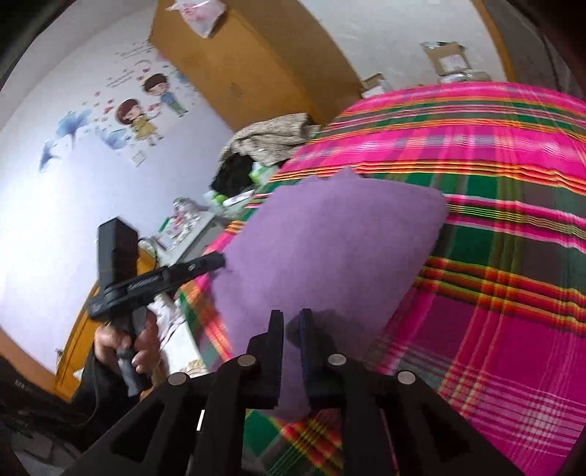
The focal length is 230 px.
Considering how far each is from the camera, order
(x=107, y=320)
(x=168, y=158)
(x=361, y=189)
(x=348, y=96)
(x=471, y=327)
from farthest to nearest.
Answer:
1. (x=168, y=158)
2. (x=348, y=96)
3. (x=107, y=320)
4. (x=361, y=189)
5. (x=471, y=327)

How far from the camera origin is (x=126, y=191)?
3.810ft

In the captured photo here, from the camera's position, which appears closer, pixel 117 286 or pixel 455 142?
pixel 117 286

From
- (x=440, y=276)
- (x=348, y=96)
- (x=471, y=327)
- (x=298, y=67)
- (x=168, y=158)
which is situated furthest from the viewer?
(x=168, y=158)

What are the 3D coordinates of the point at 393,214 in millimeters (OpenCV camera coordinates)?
(72, -30, 144)

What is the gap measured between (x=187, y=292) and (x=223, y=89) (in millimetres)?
1377

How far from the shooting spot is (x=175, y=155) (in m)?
1.31

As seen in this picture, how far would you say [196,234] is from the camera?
1.08 m

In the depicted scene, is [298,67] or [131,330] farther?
[298,67]

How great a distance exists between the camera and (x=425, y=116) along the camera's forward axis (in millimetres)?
285

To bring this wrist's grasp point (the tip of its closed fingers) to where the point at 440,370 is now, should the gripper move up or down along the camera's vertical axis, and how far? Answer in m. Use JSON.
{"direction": "down", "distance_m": 0.031}

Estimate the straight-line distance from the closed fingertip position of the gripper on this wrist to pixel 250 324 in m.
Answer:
0.07

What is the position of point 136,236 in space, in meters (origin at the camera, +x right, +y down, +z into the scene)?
(-0.220, -0.029, 0.264)

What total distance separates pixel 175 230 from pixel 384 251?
4.309 ft

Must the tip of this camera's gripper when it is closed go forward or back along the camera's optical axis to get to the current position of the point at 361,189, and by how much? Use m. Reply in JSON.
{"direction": "forward", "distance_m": 0.039}

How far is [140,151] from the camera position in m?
1.16

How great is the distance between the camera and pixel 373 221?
149 millimetres

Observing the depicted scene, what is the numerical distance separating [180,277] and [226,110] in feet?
5.06

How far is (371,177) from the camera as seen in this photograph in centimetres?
26.4

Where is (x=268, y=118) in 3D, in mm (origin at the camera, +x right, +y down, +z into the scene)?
(-134, -841, 1166)

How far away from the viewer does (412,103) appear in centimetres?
34.7

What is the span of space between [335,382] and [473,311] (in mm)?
108

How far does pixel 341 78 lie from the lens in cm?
99.2

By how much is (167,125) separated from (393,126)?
5.093ft

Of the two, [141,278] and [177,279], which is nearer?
[141,278]

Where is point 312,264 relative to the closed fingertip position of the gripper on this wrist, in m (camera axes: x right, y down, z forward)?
(0.015, -0.031, 0.034)

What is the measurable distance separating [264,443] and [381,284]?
0.15m
